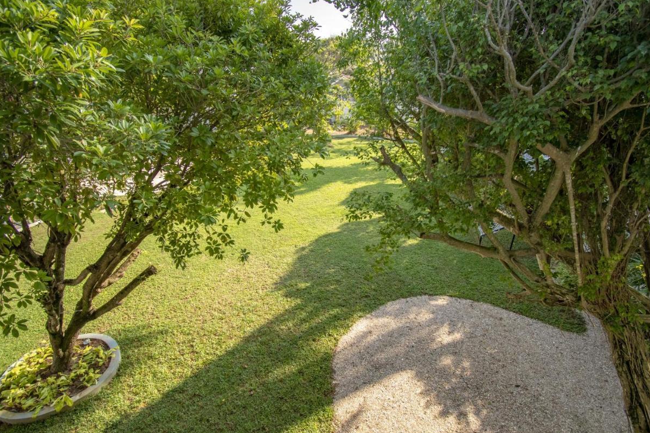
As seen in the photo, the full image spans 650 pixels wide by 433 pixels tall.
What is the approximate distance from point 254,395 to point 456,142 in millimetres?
3368

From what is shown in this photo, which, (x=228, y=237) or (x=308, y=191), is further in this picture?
(x=308, y=191)

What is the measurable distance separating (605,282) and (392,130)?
2.44 meters

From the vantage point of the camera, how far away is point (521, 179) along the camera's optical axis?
281 centimetres

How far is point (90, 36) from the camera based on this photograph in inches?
70.4

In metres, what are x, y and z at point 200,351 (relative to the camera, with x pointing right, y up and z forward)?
(-1.65, -1.79, 4.47)

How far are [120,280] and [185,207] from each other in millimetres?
4971

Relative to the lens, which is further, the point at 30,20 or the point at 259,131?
the point at 259,131

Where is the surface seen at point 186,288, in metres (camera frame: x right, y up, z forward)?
(-2.44, -1.26, 5.97)

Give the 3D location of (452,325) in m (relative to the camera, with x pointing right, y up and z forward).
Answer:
(1.75, -1.50, 4.73)

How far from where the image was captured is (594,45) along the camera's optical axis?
6.35ft

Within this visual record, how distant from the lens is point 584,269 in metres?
2.51

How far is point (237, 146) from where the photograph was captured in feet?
8.25

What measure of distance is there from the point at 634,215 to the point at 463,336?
2701mm

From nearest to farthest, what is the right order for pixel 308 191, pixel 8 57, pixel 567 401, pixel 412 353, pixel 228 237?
pixel 8 57
pixel 228 237
pixel 567 401
pixel 412 353
pixel 308 191

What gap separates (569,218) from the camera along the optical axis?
2488 millimetres

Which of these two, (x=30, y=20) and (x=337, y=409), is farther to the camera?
(x=337, y=409)

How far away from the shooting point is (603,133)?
2222mm

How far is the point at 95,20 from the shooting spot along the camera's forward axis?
197 centimetres

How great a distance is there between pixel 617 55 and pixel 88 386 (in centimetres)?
546

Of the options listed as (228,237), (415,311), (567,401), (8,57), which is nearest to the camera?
(8,57)

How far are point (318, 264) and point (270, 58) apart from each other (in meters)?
4.34

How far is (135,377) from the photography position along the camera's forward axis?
4.07 metres
